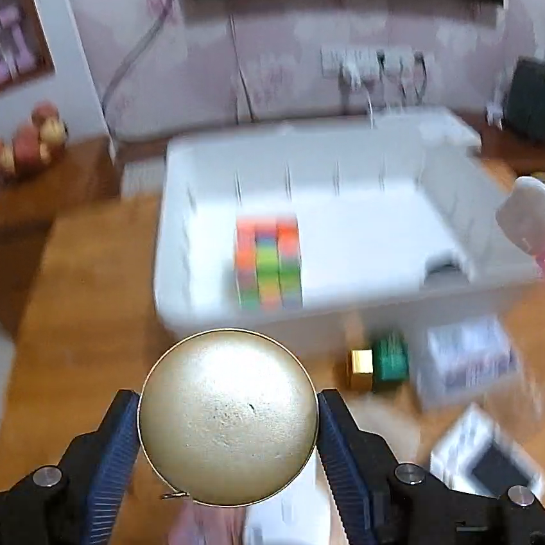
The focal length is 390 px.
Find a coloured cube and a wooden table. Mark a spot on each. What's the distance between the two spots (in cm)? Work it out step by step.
Coloured cube: at (267, 264), depth ≈ 30.2 cm
Wooden table: at (70, 318), depth ≈ 36.6 cm
Offset across the image ≈ 18.9 cm
Depth offset = 36.6 − 30.2 = 6.4 cm
Total distance = √(offset across the image² + depth offset²) = √(18.9² + 6.4²) = 20.0 cm
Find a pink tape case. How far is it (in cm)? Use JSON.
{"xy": [201, 542], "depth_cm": 20.9}
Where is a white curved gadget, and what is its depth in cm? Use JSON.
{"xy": [288, 522], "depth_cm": 20.9}
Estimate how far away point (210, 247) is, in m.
0.402
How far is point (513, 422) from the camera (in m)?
0.237
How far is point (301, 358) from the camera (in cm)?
29.0
